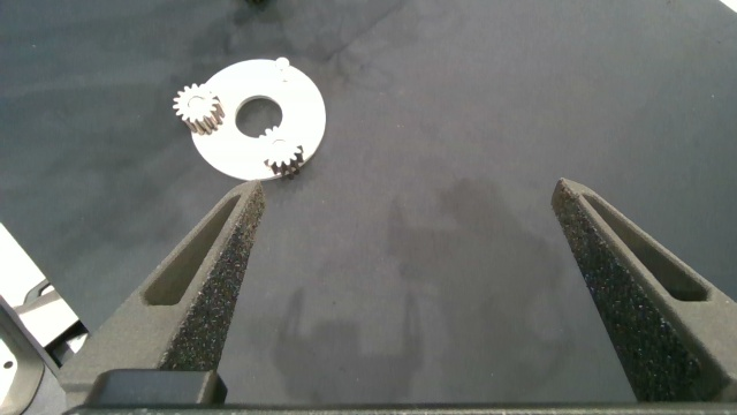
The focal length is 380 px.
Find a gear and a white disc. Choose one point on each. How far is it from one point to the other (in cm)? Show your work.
Gear: at (198, 107), depth: about 36.9 cm
White disc: at (259, 78), depth: about 39.8 cm
Gap across the image: about 6.5 cm
Depth gap = 39.8 - 36.9 = 2.9 cm
Straight-line distance = sqrt(gap across the image^2 + depth gap^2) = sqrt(6.5^2 + 2.9^2) = 7.1 cm
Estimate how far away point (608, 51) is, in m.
0.453
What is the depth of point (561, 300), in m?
0.367
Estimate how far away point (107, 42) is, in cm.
40.9
